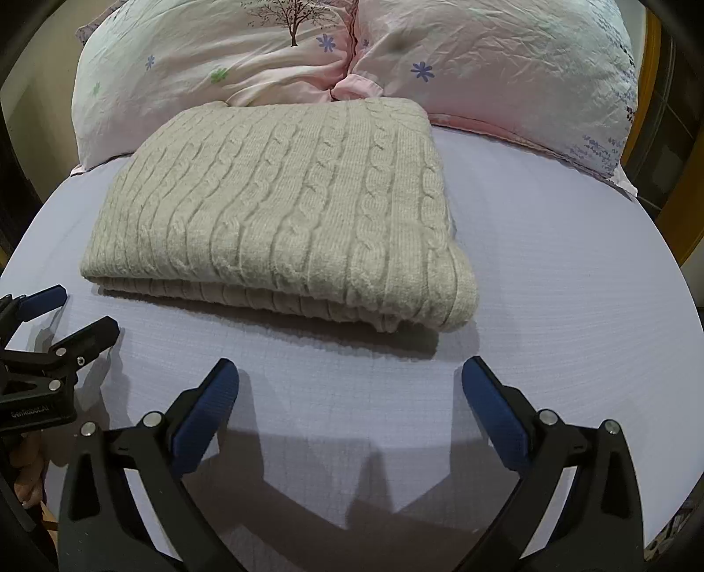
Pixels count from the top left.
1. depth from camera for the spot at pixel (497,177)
About 0.198 metres.
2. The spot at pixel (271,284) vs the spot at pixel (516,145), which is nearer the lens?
The spot at pixel (271,284).
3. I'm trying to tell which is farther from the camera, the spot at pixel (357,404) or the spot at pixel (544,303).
The spot at pixel (544,303).
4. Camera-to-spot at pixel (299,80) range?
About 0.233 metres.
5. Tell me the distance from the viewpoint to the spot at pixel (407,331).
About 0.129 metres.
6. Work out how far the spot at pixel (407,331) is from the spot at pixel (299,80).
About 0.289 metres.
